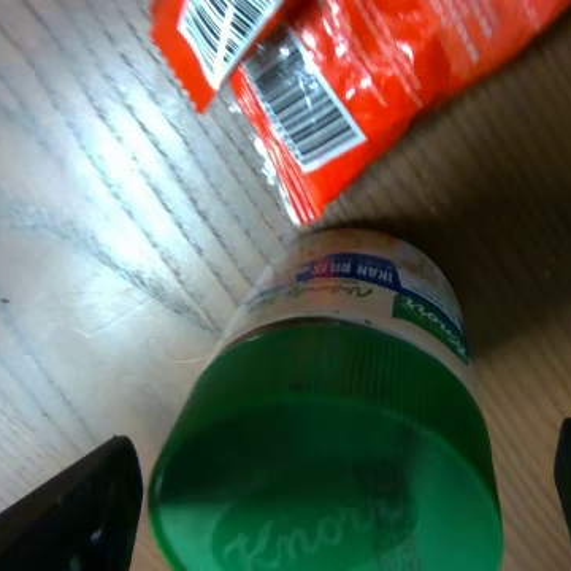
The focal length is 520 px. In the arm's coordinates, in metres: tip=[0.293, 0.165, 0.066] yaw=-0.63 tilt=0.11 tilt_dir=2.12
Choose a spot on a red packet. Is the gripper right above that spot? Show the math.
Red packet: pixel (354, 64)
Going straight down, the gripper lands at: (333, 472)
Gap right in the picture: about 0.000 m
Gap up in the picture: about 0.070 m
Picture right, in the arm's axes = (cos(yaw), sin(yaw)) = (cos(-0.63), sin(-0.63)) = (0.808, -0.589)
Picture up, in the arm's axes = (-sin(yaw), cos(yaw)) = (0.589, 0.808)
Move = gap right * picture right + gap up * picture up = 0.000 * (0.808, -0.589) + 0.070 * (0.589, 0.808) = (0.041, 0.057) m
Target = tip + move = (0.293, 0.165) + (0.041, 0.057) = (0.334, 0.222) m
Length of the move = sqrt(0.041^2 + 0.057^2) = 0.070 m
Lined up (within 0.02 m)? 0.070 >= 0.02, so no
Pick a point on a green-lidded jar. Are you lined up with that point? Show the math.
Green-lidded jar: pixel (329, 397)
Going straight down, the gripper lands at: (333, 472)
Gap right in the picture: about -0.001 m
Gap up in the picture: about 0.019 m
Picture right, in the arm's axes = (cos(yaw), sin(yaw)) = (cos(-0.63), sin(-0.63)) = (0.808, -0.589)
Picture up, in the arm's axes = (-sin(yaw), cos(yaw)) = (0.589, 0.808)
Move = gap right * picture right + gap up * picture up = -0.001 * (0.808, -0.589) + 0.019 * (0.589, 0.808) = (0.010, 0.016) m
Target = tip + move = (0.293, 0.165) + (0.010, 0.016) = (0.303, 0.181) m
Length of the move = sqrt(0.010^2 + 0.016^2) = 0.019 m
Lined up (within 0.02 m)? 0.019 < 0.02, so yes
